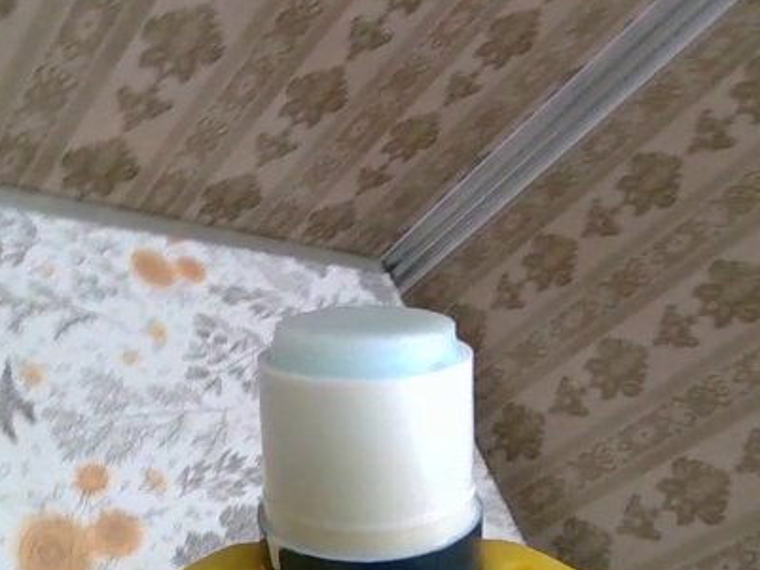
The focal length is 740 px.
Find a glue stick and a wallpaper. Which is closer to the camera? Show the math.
Glue stick: pixel (370, 516), depth ≈ 7.3 cm
Wallpaper: pixel (705, 315), depth ≈ 71.2 cm
Comparison: 7.3 < 71.2
Answer: glue stick
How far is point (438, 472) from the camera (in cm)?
7.5
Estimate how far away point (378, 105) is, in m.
0.700
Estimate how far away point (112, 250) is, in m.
0.607
